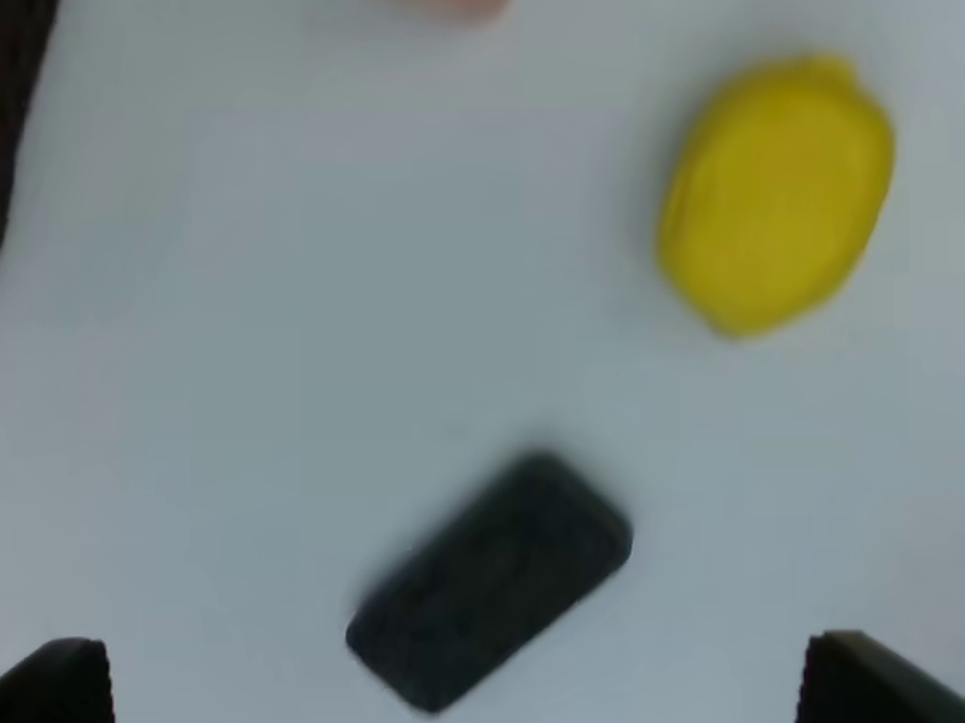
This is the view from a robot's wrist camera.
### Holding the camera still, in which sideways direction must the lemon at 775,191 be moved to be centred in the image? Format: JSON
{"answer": "left"}

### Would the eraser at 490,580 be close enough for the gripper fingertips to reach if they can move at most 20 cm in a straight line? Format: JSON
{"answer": false}

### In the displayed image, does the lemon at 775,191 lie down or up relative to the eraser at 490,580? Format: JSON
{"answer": "up"}

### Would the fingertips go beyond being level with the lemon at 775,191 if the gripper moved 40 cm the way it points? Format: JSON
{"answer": true}

